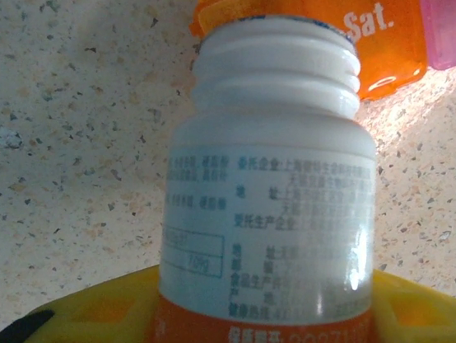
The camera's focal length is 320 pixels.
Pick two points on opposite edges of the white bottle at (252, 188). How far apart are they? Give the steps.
Real span ≈ 4.2 cm
Edges: (166, 186), (374, 191)
Span in the image = sqrt((374 - 166)^2 + (191 - 186)^2) = 208 px
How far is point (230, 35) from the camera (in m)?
0.06
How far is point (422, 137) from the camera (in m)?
0.12
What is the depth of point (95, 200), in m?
0.12
